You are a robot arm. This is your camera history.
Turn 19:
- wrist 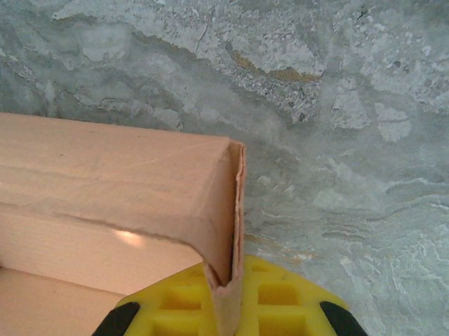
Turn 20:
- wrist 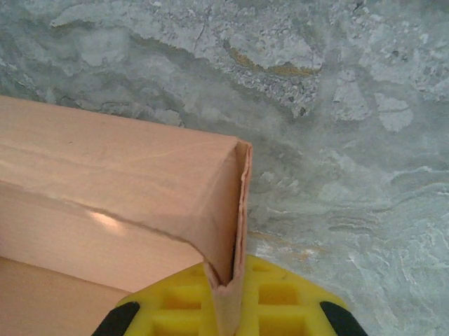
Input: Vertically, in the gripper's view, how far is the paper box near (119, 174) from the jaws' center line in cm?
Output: up: 3.7 centimetres
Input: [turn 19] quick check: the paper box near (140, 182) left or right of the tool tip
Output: left
